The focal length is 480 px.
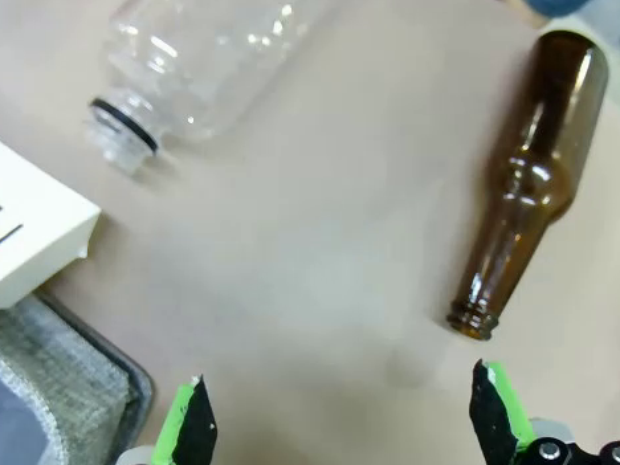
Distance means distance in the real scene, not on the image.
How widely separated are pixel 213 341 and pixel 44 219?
10.7 cm

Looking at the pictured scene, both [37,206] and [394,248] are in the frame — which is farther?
[394,248]

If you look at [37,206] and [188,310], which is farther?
[188,310]

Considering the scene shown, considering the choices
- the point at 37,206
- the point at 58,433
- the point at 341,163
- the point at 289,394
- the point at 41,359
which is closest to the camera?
the point at 58,433

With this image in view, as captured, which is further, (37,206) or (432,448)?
(432,448)

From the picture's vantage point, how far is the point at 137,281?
0.246 meters

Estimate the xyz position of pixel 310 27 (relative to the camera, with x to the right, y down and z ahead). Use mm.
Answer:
(0, -127, 281)

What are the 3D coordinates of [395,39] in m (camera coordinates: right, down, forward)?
(0.053, -0.123, 0.287)

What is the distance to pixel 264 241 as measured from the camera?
0.842ft

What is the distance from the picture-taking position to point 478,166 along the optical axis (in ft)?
0.909

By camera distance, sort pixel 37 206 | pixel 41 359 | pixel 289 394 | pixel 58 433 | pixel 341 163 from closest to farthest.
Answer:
pixel 58 433 → pixel 41 359 → pixel 37 206 → pixel 289 394 → pixel 341 163

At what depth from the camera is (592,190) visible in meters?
0.285

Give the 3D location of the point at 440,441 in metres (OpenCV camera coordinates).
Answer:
(0.073, 0.117, 0.246)

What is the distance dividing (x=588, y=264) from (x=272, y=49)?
0.783ft

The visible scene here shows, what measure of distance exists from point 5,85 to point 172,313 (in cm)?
18.6

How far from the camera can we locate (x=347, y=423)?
244 millimetres

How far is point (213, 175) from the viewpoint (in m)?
0.260

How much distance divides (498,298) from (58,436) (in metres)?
0.217

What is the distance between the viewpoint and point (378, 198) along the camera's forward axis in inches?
10.52

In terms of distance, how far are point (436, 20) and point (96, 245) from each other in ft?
0.830

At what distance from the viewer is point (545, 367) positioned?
0.260 m

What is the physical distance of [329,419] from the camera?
24.3 centimetres

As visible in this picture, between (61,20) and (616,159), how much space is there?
0.390 meters
